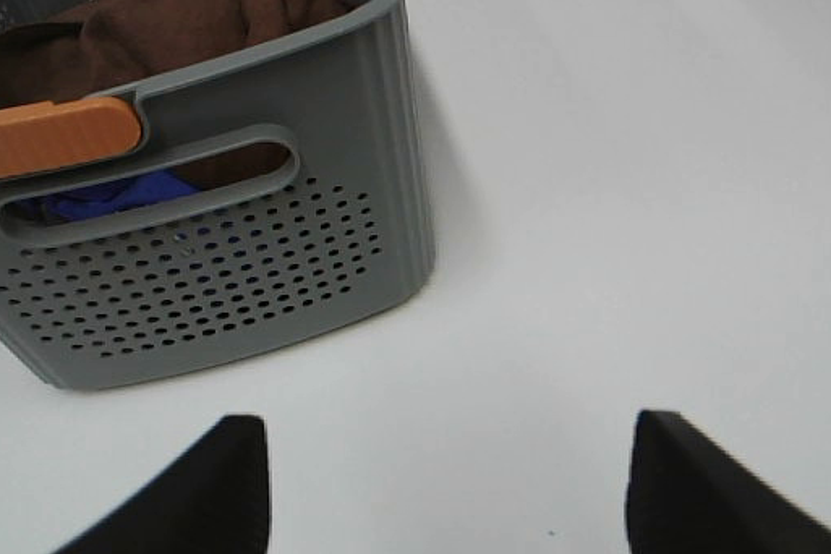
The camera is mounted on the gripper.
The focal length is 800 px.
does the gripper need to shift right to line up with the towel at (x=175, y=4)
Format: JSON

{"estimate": false}

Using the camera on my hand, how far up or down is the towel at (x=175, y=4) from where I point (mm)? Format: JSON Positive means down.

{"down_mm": -48}

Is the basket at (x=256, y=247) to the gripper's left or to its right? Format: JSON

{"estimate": "left"}

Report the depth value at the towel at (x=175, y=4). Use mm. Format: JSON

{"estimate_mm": 420}

